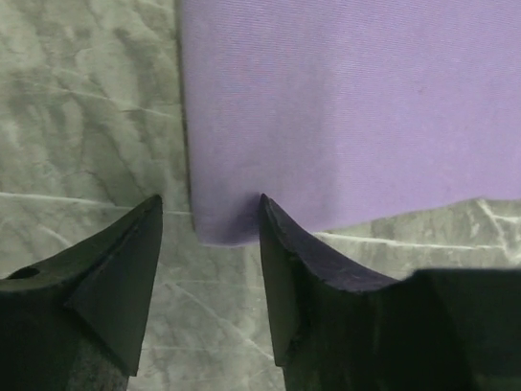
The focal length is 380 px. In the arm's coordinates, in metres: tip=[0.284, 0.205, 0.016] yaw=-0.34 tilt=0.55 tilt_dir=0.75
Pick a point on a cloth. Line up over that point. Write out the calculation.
Cloth: at (351, 57)
Where the gripper would land: (205, 198)
Error right in the image ≈ 0.062 m
Error up in the image ≈ 0.054 m
Image right, in the arm's axes = (cos(yaw), sin(yaw)) = (cos(-0.34), sin(-0.34)) = (0.943, -0.333)
Image up, in the arm's axes = (-sin(yaw), cos(yaw)) = (0.333, 0.943)
Move = error right * image right + error up * image up = 0.062 * (0.943, -0.333) + 0.054 * (0.333, 0.943) = (0.076, 0.030) m
Target = tip + move = (0.284, 0.205) + (0.076, 0.030) = (0.360, 0.235) m
Length of the move = sqrt(0.076^2 + 0.030^2) = 0.082 m
Lined up already (within 0.02 m)? 0.082 >= 0.02, so no
